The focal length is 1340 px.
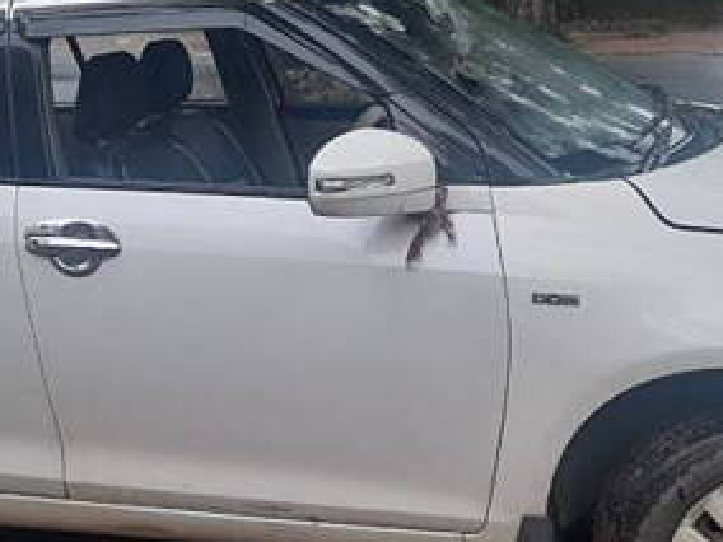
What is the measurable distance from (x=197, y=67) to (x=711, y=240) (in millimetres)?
1746

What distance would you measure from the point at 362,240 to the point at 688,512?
37.4 inches

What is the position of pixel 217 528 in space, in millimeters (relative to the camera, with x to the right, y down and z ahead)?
(-365, 651, 3428)

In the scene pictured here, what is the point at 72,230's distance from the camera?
334cm

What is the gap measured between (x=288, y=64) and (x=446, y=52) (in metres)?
0.43

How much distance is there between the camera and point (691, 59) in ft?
60.1

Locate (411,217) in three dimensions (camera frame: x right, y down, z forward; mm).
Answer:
(114, -124, 3091)

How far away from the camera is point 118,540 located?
4127mm

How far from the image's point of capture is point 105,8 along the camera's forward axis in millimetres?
3483

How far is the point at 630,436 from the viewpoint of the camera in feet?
10.3

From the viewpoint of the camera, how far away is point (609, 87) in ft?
13.0

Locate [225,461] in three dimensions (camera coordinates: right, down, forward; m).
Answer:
(-0.34, 0.48, 3.37)

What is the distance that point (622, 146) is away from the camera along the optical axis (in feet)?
11.3

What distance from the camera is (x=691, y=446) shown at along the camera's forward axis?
3015mm

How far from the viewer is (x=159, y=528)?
3.49 meters

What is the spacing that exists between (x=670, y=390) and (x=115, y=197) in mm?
1427
